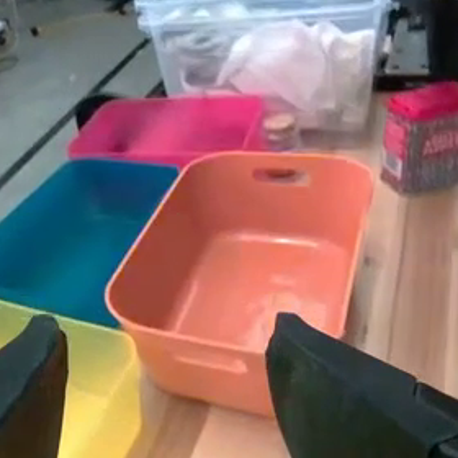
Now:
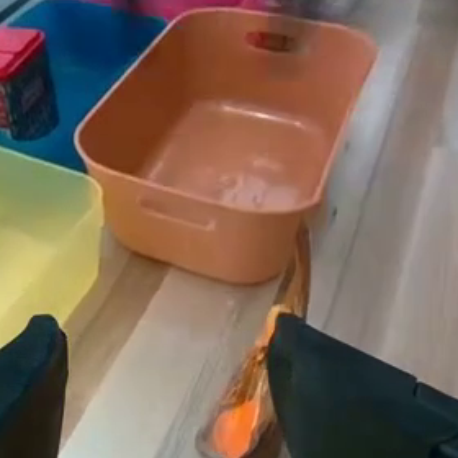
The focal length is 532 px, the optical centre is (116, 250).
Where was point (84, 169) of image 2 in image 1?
[117, 325]
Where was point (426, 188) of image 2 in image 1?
[452, 294]
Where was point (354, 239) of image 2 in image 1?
[389, 356]
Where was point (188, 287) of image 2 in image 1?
[231, 424]
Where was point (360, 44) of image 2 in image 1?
[358, 171]
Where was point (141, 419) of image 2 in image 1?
out of view
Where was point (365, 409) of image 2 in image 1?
on the gripper
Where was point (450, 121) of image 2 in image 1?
out of view
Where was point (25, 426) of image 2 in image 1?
on the gripper
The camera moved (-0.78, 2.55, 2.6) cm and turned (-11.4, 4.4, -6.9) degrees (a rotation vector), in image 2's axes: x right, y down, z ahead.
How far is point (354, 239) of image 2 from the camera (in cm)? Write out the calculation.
In image 1: (389, 356)
Lens distortion: small
Corrected for the turn = (389, 356) rotated by (11.4, -4.4, 6.9) degrees = (326, 275)
Shift in y = 275 - 239 = 36 px
Pixels from centre = 275 - 250 = 25 px
Depth = (focal length * move down - pixels from centre * move ahead) / shift = (532 * 2.55 - 25 * 2.6) / 36 = (1356.6 - 65) / 36 = 1291.6 / 36 = 35.9 cm
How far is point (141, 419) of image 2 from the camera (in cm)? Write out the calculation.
In image 1: out of view, so can't triangulate
Estimated depth: about 28.1 cm
